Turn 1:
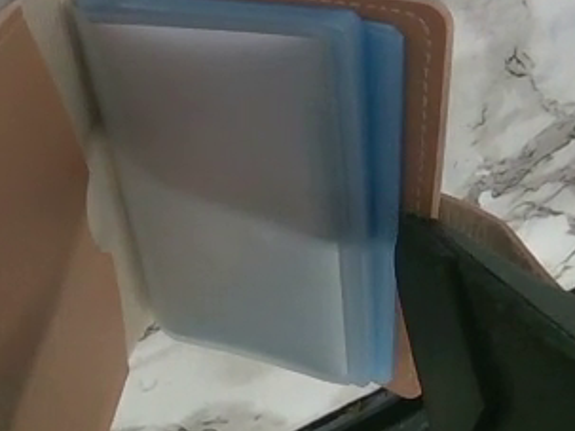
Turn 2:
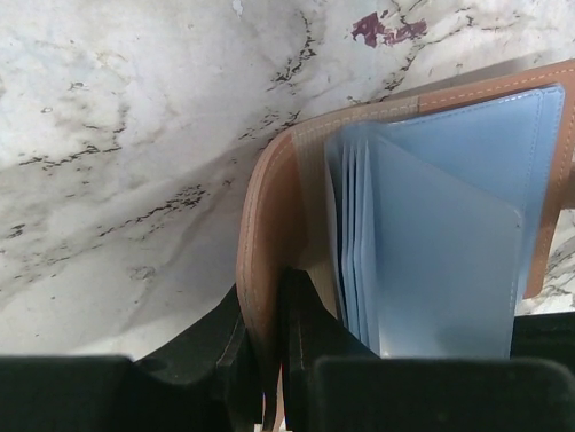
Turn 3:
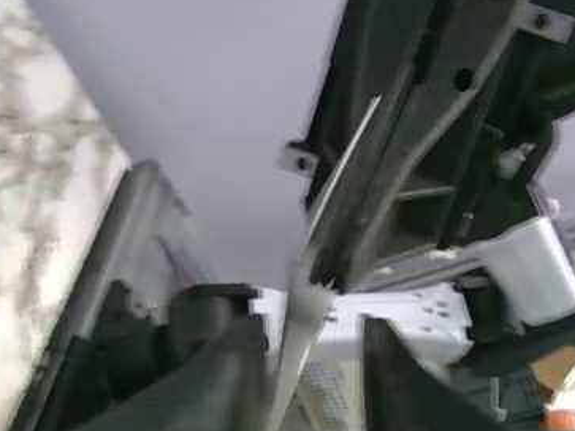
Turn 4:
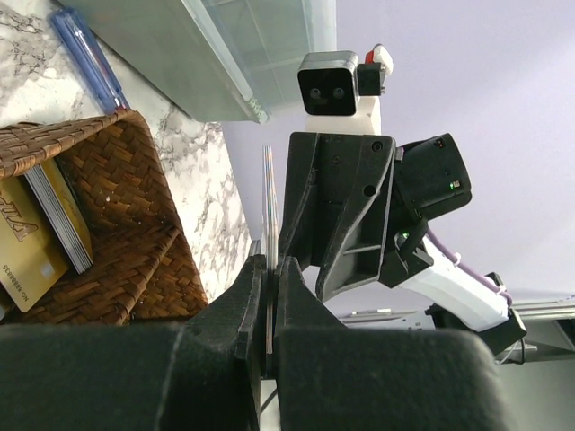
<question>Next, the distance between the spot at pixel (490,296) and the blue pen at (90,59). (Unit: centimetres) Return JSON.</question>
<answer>{"answer_cm": 50.2}</answer>
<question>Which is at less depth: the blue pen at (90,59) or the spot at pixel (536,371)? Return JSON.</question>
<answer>{"answer": "blue pen at (90,59)"}</answer>
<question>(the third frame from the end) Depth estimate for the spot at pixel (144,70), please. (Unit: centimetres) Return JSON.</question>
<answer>{"answer_cm": 11.0}</answer>
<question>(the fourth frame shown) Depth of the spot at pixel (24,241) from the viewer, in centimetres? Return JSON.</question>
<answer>{"answer_cm": 20.1}</answer>
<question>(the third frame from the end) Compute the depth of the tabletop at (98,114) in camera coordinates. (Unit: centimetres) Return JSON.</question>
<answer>{"answer_cm": 11.1}</answer>
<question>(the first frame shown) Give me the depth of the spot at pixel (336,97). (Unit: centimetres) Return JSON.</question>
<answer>{"answer_cm": 13.5}</answer>
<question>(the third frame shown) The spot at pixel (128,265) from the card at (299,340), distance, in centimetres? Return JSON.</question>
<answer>{"answer_cm": 51.4}</answer>
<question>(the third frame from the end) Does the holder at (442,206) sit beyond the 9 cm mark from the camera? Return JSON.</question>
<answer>{"answer": true}</answer>
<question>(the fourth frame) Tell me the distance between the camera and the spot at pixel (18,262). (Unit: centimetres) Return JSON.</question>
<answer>{"answer_cm": 19.6}</answer>
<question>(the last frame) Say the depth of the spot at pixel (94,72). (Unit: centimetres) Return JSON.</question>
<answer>{"answer_cm": 28.9}</answer>
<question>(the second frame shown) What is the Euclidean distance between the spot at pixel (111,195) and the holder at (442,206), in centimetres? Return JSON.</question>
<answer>{"answer_cm": 9.4}</answer>
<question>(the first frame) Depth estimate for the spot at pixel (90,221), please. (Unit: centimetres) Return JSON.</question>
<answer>{"answer_cm": 16.2}</answer>
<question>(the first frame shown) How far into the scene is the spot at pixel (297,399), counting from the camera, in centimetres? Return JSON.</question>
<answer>{"answer_cm": 27.8}</answer>
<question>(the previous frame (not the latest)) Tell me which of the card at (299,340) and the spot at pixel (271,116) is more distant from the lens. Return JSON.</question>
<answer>{"answer": "spot at pixel (271,116)"}</answer>
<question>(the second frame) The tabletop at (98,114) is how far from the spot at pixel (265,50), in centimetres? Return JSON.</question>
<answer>{"answer_cm": 4.6}</answer>
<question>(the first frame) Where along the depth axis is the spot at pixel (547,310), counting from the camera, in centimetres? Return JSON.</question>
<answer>{"answer_cm": 10.0}</answer>
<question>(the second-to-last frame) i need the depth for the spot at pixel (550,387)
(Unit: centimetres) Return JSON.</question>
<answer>{"answer_cm": 261.8}</answer>
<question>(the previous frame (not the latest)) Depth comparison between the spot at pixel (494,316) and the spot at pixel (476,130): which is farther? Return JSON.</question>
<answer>{"answer": "spot at pixel (494,316)"}</answer>
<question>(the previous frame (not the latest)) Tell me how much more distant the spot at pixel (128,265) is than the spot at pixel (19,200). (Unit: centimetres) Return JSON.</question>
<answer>{"answer_cm": 12.4}</answer>
